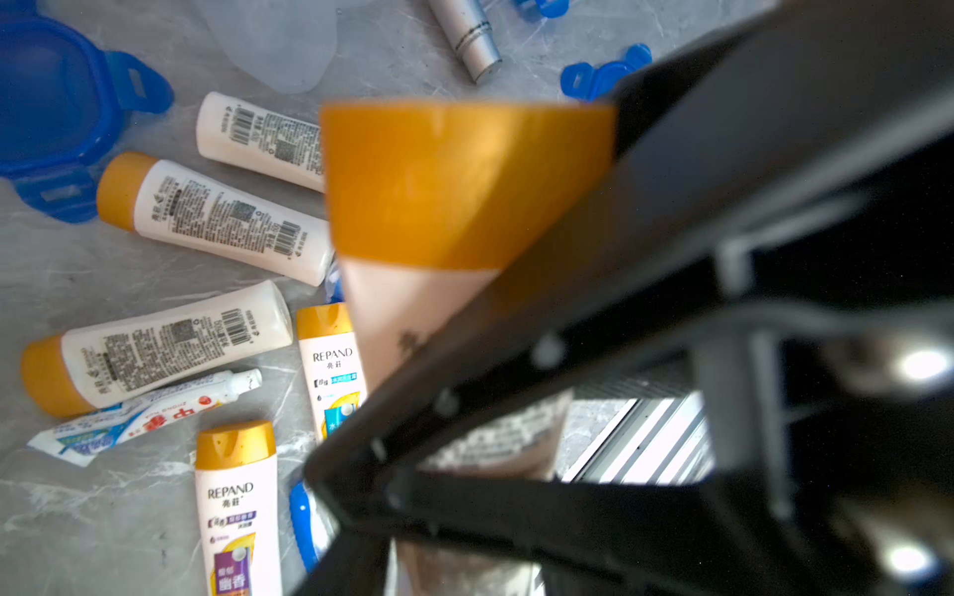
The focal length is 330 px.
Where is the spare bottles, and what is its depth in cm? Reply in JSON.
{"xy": [217, 217], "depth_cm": 18.9}
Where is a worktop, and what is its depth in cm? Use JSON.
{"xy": [103, 516], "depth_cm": 19.0}
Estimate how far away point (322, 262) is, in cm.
20.7
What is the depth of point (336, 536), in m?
0.067
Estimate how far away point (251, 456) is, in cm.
19.2
